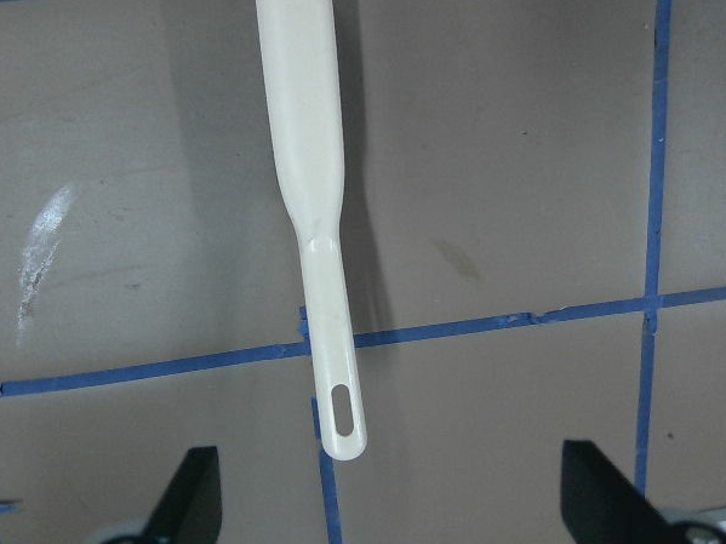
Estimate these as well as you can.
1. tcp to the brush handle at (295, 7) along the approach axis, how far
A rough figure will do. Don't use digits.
fourteen centimetres
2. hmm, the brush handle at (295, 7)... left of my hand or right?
left
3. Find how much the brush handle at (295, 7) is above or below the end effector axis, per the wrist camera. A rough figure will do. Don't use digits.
up seventeen centimetres
